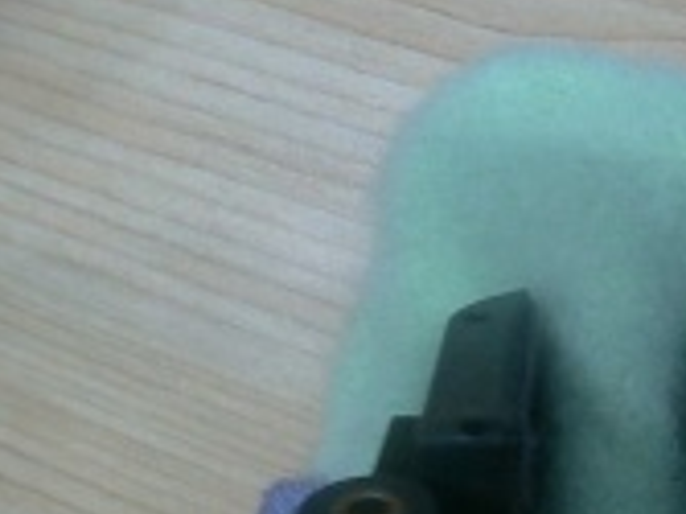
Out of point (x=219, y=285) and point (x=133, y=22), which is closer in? Point (x=219, y=285)
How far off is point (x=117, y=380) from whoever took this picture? About 14.3 centimeters
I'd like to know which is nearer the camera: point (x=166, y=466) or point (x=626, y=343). Point (x=626, y=343)
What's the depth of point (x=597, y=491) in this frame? About 8.6 centimeters
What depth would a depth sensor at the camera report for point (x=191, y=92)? About 17.0 centimeters
